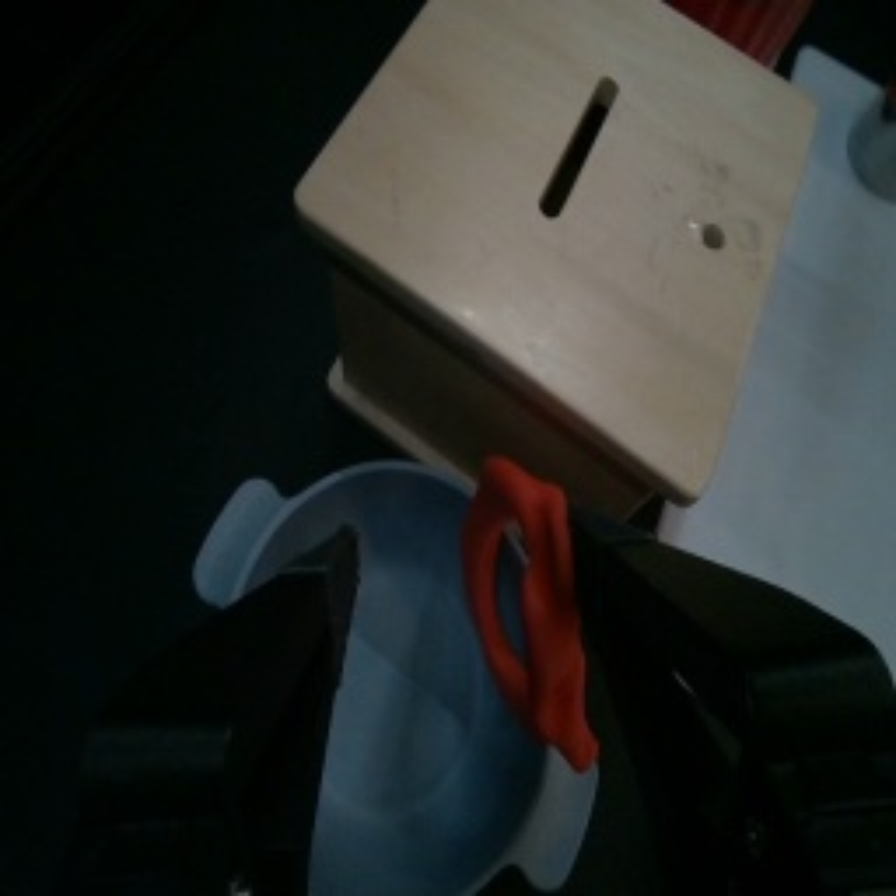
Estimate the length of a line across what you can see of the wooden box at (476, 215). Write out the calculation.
True span: about 15.8 cm
Edges: (311, 166), (761, 299)
Span in the image = sqrt((761 - 311)^2 + (299 - 166)^2) = 469 px
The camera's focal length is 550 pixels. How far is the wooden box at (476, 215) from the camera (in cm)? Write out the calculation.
Distance = focal length * true span / span in the image = 550 * 15.8 / 469 = 18.5 cm
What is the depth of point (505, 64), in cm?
20.9
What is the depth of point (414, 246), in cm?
18.0
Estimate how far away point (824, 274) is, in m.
0.33
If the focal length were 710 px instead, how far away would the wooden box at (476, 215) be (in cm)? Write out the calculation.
Distance = focal length * true span / span in the image = 710 * 15.8 / 469 = 23.9 cm
